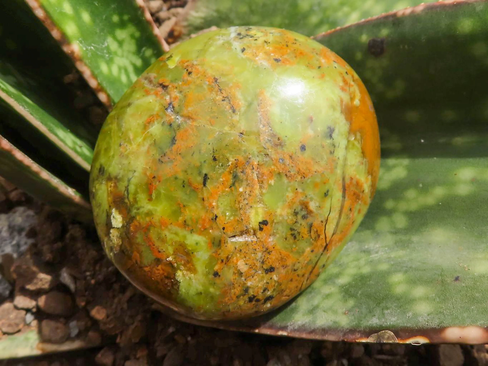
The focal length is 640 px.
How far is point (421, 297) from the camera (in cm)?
14.0
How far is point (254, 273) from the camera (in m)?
0.135
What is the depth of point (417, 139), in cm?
16.5
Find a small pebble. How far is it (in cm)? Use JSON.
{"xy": [56, 303], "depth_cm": 17.2}
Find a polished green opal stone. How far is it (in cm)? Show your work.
Pixel: (235, 171)
Opposite edges: (135, 282), (336, 56)
Span in pixels = √((336 − 135)² + (282 − 56)²) = 302 px
Real span ≈ 6.4 cm
Depth = focal length × real span ÷ span in pixels = 640 × 6.4 ÷ 302 = 13.6 cm
